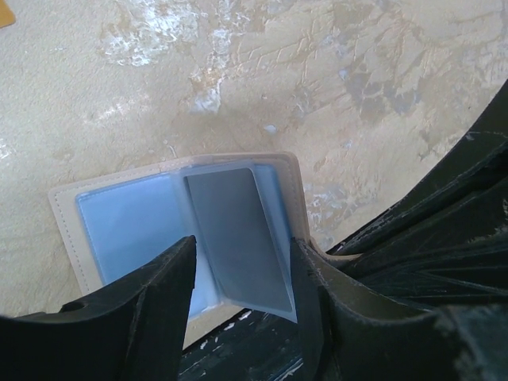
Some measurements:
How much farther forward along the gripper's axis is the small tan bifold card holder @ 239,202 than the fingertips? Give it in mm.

26 millimeters

